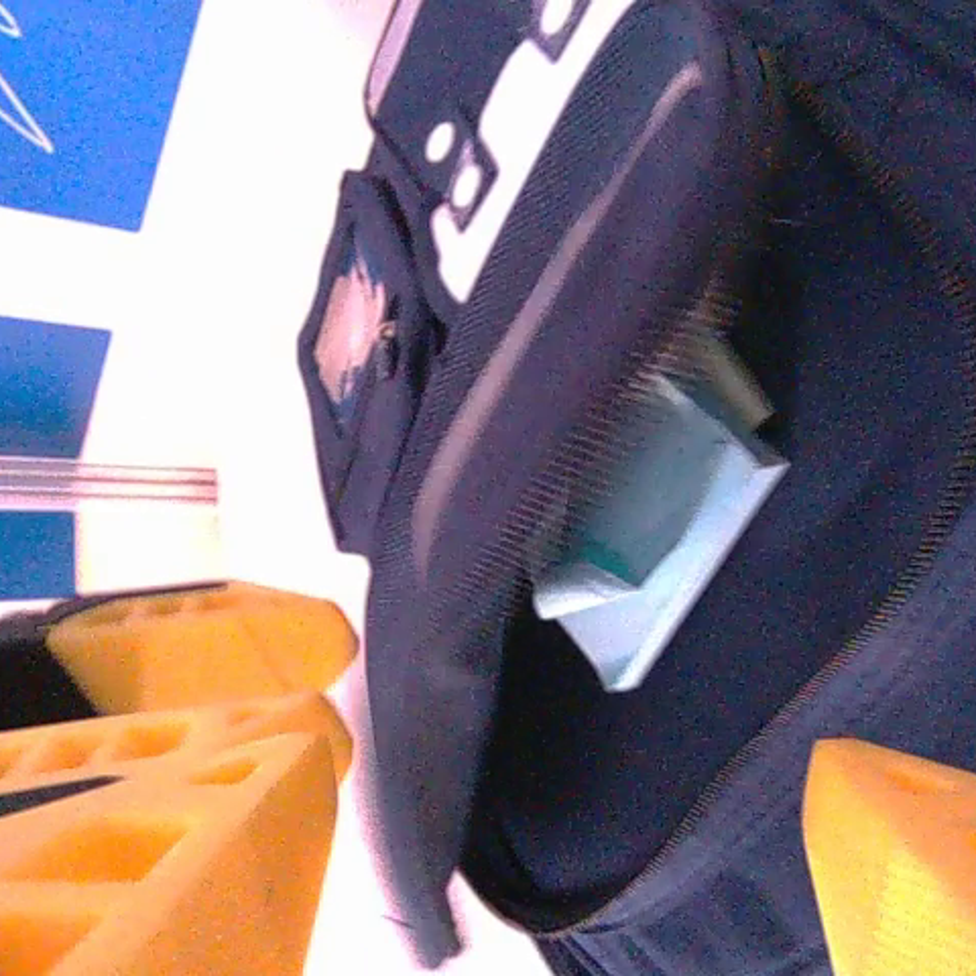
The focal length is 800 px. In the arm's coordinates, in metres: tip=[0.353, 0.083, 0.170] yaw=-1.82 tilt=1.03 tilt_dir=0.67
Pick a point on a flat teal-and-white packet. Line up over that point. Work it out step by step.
Flat teal-and-white packet: at (665, 533)
Going straight down, the gripper lands at: (956, 695)
Offset right in the picture ≈ -0.062 m
Offset up in the picture ≈ 0.031 m
Picture right, in the arm's axes = (cos(yaw), sin(yaw)) = (cos(-1.82), sin(-1.82)) = (-0.247, -0.969)
Picture up, in the arm's axes = (-sin(yaw), cos(yaw)) = (0.969, -0.247)
Move = offset right × picture right + offset up × picture up = -0.062 × (-0.247, -0.969) + 0.031 × (0.969, -0.247) = (0.045, 0.052) m
Target = tip + move = (0.353, 0.083) + (0.045, 0.052) = (0.398, 0.135) m
Length of the move = √(0.045² + 0.052²) = 0.069 m
Lined up to begin with (within 0.02 m)? 0.069 ≥ 0.02, so no
